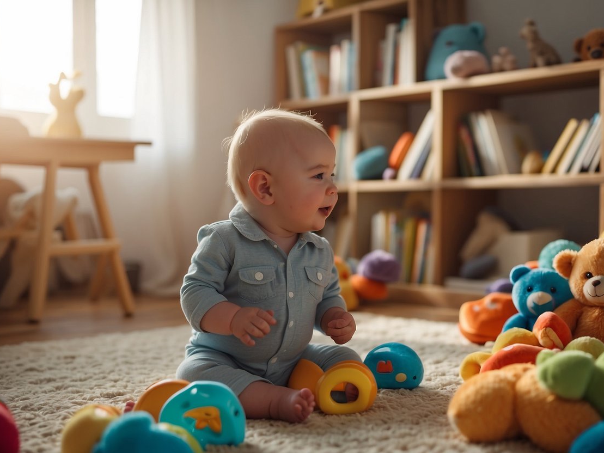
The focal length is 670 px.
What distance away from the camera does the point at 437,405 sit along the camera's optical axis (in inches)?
38.1

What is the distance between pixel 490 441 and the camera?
0.79 m

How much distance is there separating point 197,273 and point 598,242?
2.19 feet

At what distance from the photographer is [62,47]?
2401 mm

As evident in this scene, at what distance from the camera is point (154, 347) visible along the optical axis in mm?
1477

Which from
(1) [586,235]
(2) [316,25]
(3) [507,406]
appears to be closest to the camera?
(3) [507,406]

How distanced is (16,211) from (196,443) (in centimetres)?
158

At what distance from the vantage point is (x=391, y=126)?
2561 millimetres

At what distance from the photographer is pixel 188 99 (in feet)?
8.62

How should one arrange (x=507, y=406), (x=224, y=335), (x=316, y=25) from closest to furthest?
(x=507, y=406) < (x=224, y=335) < (x=316, y=25)

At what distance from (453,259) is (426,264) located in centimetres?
9

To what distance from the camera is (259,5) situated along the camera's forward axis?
2.84 m

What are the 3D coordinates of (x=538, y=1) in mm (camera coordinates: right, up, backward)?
(793, 754, -2259)

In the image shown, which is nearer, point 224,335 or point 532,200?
point 224,335

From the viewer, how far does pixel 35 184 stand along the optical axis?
7.93ft

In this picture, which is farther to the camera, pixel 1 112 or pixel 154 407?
pixel 1 112

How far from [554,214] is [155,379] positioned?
62.1 inches

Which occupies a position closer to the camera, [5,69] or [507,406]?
[507,406]

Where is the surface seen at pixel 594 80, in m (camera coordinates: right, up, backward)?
(0.87, 0.44, -2.01)

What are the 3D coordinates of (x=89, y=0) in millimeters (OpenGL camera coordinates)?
(-765, 811, -2428)

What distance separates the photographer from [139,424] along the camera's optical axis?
0.67 meters

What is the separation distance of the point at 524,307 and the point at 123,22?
1.90 m

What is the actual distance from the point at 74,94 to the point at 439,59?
46.1 inches
